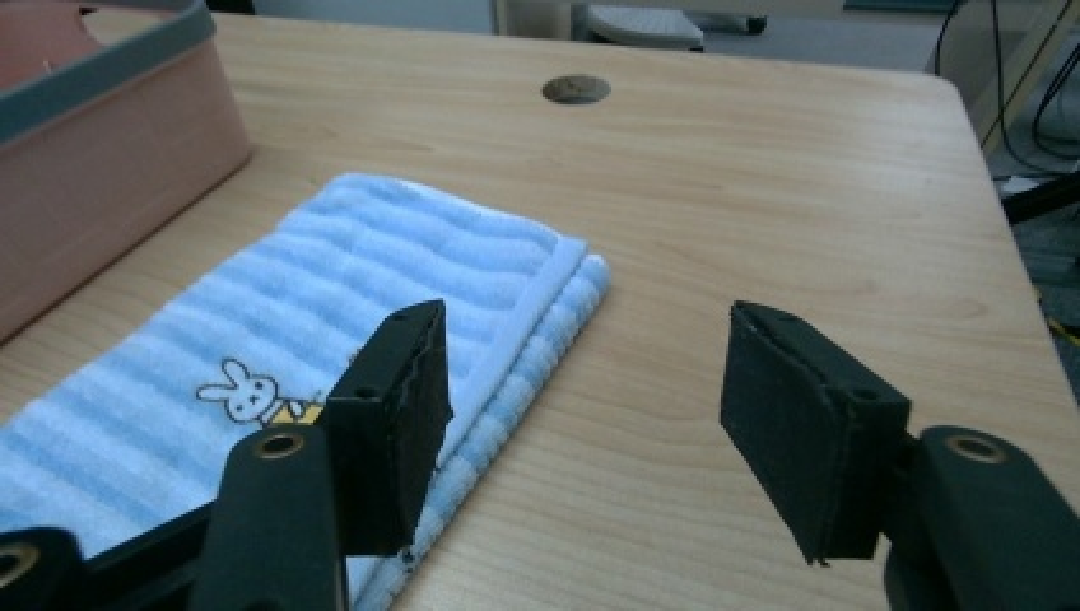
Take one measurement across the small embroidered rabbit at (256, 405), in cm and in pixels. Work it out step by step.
Physical size ≈ 1.8 cm
Opposite edges: (247, 422), (272, 377)
Size in pixels = √((272 - 247)² + (422 - 377)²) = 51 px
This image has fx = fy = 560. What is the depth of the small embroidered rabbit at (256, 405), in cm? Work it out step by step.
Depth = focal length · physical size / size in pixels = 560 · 1.8 / 51 = 19.8 cm
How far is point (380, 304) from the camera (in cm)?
23.0
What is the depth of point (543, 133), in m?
0.352
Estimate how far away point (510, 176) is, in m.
0.317
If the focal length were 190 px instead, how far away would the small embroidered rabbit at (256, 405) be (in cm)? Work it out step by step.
Depth = focal length · physical size / size in pixels = 190 · 1.8 / 51 = 6.7 cm
